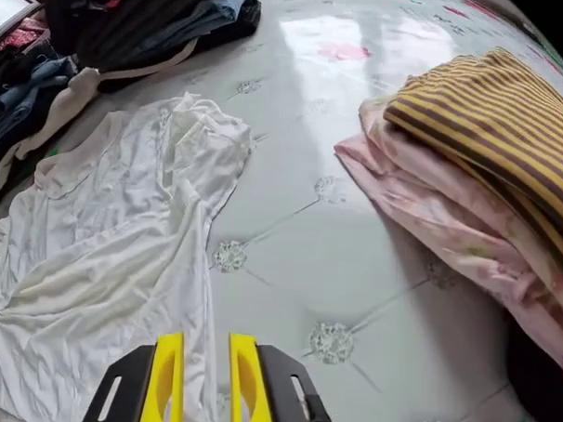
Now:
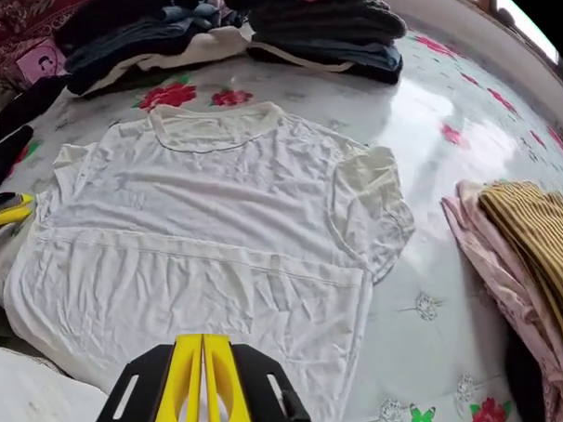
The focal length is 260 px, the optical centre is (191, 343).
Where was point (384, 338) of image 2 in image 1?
hidden
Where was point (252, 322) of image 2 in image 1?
hidden
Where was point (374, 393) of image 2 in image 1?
out of view
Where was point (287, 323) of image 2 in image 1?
hidden
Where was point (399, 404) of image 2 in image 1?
out of view
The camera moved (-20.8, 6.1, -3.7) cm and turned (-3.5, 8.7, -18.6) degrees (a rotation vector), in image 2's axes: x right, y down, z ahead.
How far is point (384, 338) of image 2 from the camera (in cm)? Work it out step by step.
In image 1: hidden, so can't triangulate
Depth by eye ≈ 24.8 cm
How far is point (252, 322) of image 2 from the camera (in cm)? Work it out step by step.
In image 1: hidden, so can't triangulate
Depth by eye ≈ 29.0 cm
